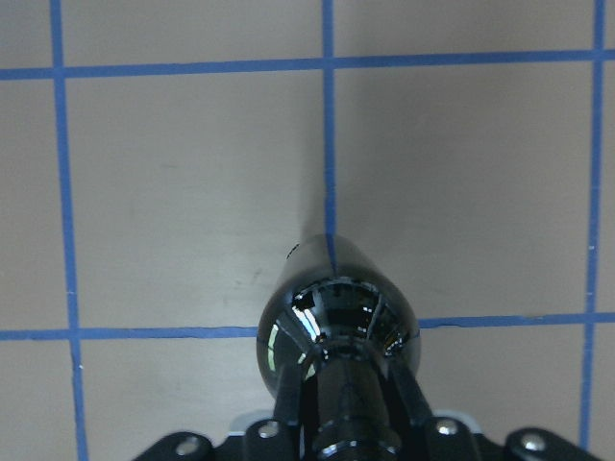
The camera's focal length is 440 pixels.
1. At what distance from the camera does point (129, 296) appear? (in mm)
414
2. At what distance from the camera does point (322, 14) appear? (in mm)
393
3. At what distance from the camera does point (276, 303) appear? (in mm)
207
4. At what distance from the camera does point (134, 278) appear? (in mm)
412
5. At what distance from the camera does point (46, 144) appear? (in mm)
402
6. At what distance from the camera does point (381, 321) appear? (in mm)
192
7. How far is point (557, 319) from me, looking through this camera? (in mm)
418
